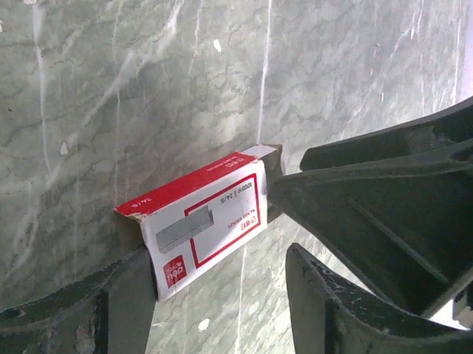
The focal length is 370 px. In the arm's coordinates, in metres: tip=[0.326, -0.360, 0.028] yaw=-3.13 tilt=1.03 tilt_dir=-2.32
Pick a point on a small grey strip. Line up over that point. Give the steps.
Small grey strip: at (194, 224)
Where the gripper would land: (210, 246)
Offset right in the picture ≈ -0.008 m
Offset up in the picture ≈ 0.011 m
Picture right, in the arm's axes = (cos(yaw), sin(yaw)) = (cos(-3.13), sin(-3.13)) = (-1.000, -0.012)
Picture up, in the arm's axes = (-sin(yaw), cos(yaw)) = (0.012, -1.000)
Move = offset right × picture right + offset up × picture up = -0.008 × (-1.000, -0.012) + 0.011 × (0.012, -1.000) = (0.008, -0.011) m
Goal = tip + move = (0.326, -0.360) + (0.008, -0.011) = (0.334, -0.371) m
Distance to move = √(0.008² + (-0.011)²) = 0.014 m
Already lined up (within 0.02 m)? 0.014 < 0.02, so yes
